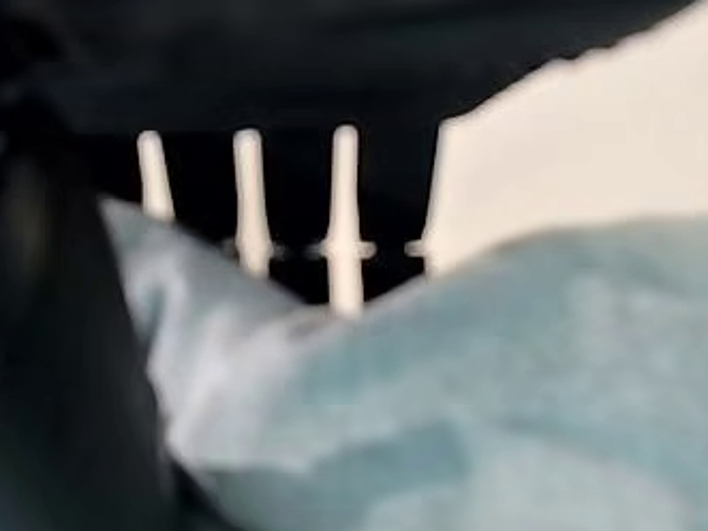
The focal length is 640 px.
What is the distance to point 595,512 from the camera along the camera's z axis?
0.317 feet

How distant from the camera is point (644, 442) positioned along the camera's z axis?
0.098 metres

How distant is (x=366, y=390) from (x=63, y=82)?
61 mm

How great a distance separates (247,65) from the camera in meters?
0.061

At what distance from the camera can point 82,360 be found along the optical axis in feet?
0.228

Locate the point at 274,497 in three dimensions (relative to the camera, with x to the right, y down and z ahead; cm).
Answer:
(-1.2, 3.5, 9.8)

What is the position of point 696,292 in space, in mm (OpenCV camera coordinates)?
(52, 4, 105)

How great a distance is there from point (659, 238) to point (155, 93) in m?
0.081

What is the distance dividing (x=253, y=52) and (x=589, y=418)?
0.236ft

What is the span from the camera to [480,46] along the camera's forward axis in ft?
0.206

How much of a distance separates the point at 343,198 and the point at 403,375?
0.040m

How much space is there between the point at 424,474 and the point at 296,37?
0.066 metres

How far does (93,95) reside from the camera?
0.066 meters

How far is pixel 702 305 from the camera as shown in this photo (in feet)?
0.343

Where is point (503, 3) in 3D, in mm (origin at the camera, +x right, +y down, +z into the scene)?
(13, -23, 58)

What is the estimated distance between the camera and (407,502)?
0.097 m

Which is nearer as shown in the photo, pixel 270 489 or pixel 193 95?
pixel 193 95

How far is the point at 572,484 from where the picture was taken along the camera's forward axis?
0.319 feet

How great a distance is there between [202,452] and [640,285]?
0.240 feet
